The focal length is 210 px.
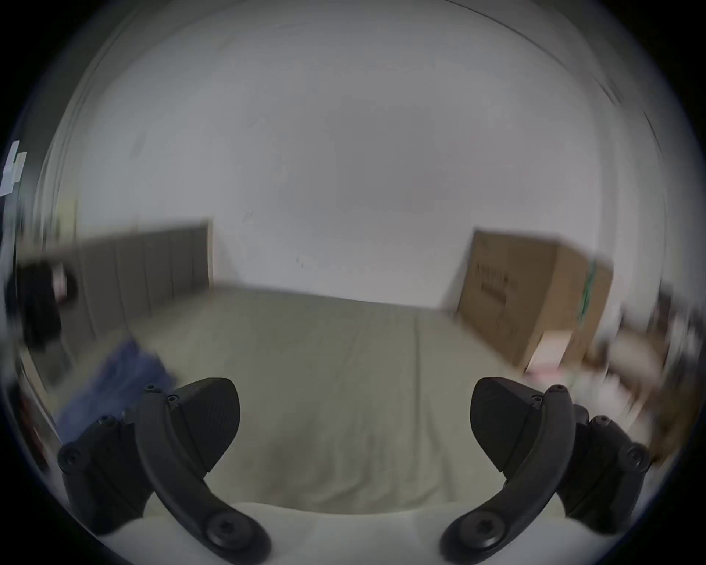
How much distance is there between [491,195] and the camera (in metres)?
0.935

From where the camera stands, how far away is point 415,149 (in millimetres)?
896

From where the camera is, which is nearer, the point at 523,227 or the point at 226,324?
the point at 226,324

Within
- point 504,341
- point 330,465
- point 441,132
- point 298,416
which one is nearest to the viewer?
point 330,465

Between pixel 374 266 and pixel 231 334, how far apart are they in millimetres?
743

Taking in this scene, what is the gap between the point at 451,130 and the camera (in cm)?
84.4

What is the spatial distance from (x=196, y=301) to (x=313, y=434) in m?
0.863

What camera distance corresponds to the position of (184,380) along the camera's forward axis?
0.385m

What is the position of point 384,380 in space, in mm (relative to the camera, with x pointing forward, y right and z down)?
(515, 83, 262)

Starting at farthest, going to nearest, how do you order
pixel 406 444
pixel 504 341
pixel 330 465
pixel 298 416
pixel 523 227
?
pixel 523 227, pixel 504 341, pixel 298 416, pixel 406 444, pixel 330 465

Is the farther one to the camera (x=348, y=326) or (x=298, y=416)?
(x=348, y=326)

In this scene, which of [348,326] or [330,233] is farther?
[330,233]

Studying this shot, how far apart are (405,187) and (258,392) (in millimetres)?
1039

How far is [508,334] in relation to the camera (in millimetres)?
645

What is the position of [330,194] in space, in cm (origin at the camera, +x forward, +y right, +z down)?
(98.4, -11.5, -44.2)

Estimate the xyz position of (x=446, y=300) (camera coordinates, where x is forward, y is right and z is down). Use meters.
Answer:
(1.117, 0.536, 0.100)

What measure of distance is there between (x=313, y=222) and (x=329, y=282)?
328mm

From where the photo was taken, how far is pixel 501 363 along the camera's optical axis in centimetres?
58.8

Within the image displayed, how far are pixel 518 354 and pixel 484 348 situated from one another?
0.470 ft

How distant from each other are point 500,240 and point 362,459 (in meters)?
0.944

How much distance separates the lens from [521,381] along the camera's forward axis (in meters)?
0.473

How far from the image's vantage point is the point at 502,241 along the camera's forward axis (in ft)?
2.449

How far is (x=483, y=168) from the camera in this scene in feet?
2.925
